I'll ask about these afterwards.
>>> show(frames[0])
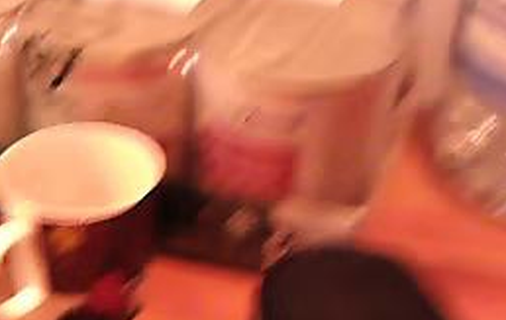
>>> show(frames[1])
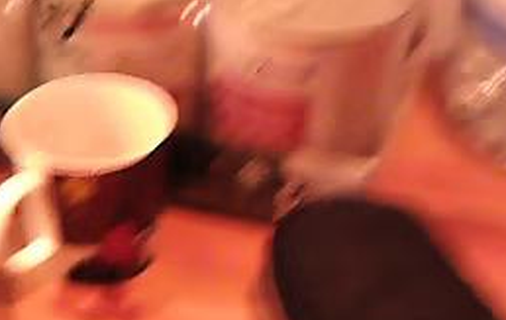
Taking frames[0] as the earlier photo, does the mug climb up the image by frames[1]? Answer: yes
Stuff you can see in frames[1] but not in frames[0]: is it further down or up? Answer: down
